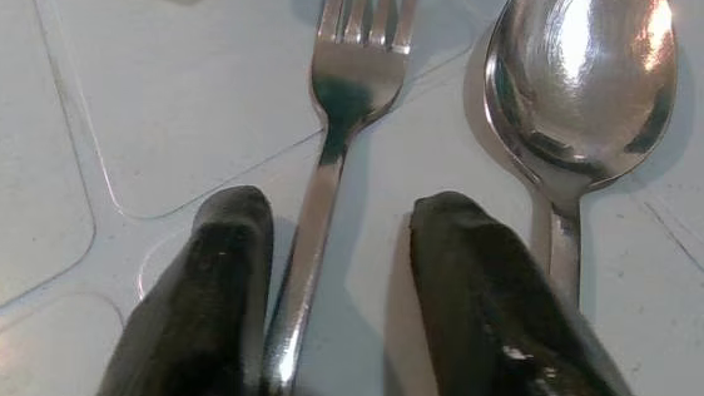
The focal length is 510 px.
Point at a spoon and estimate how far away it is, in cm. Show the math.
Location: (579, 39)
Edge pixels: (487, 62), (654, 145)
Span in pixels = √((654 − 487)² + (145 − 62)²) = 186 px
True span ≈ 4.0 cm
Distance = focal length × true span ÷ span in pixels = 510 × 4.0 ÷ 186 = 11.0 cm
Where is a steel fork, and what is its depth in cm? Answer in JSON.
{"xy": [341, 115], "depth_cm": 12.1}
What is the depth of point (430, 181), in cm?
11.8
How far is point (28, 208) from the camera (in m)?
0.118
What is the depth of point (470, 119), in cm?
12.8
